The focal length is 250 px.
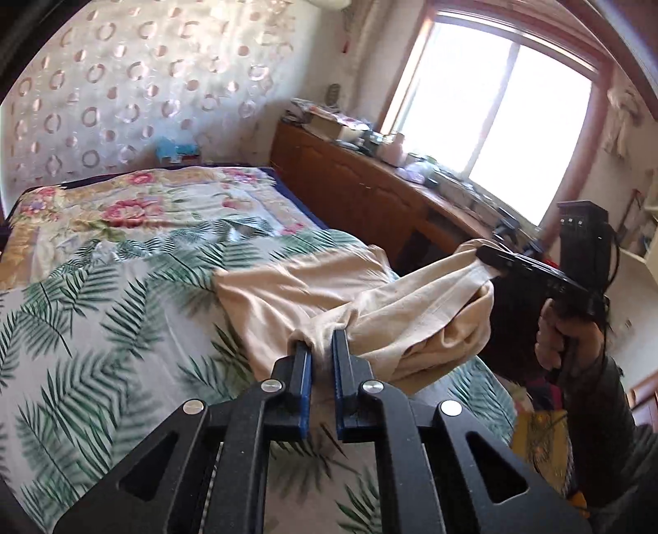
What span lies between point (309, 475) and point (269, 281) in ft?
0.716

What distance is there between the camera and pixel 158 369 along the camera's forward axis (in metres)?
0.184

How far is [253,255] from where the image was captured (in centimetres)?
35.5

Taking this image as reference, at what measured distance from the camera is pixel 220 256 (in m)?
0.330

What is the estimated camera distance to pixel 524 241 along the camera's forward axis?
1.123 m

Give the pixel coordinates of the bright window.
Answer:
(493, 123)

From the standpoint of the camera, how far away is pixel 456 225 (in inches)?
47.32

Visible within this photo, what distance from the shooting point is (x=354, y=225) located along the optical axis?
1.616m

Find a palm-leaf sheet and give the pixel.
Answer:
(102,328)

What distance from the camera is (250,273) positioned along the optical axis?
0.974 feet

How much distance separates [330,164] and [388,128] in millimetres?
614

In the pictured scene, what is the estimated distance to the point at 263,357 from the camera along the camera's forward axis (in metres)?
0.220

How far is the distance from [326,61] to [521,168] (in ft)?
6.062

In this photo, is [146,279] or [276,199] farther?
[276,199]

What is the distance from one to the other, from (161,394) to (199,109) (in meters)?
1.991

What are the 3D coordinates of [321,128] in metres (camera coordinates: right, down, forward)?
(-0.007, -1.080, 1.648)

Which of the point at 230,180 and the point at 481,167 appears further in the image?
the point at 481,167

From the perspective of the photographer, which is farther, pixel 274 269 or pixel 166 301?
pixel 274 269

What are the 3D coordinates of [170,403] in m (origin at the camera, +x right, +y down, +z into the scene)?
(-0.128, 0.108, 0.166)
